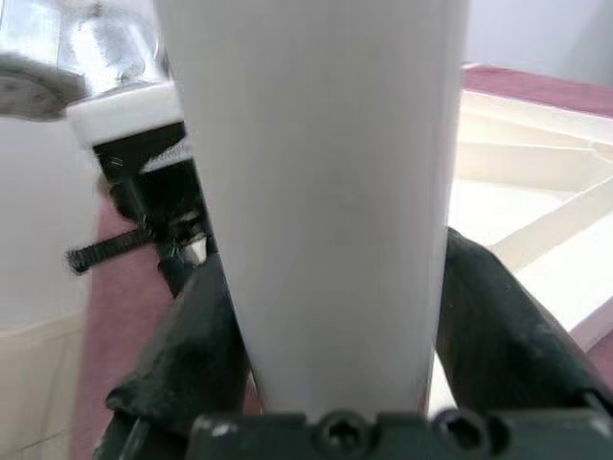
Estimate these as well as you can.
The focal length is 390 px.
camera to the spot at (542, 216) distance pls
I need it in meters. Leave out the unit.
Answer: 0.198
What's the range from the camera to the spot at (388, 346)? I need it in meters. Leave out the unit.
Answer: 0.062
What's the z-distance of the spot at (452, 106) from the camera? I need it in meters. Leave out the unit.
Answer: 0.065
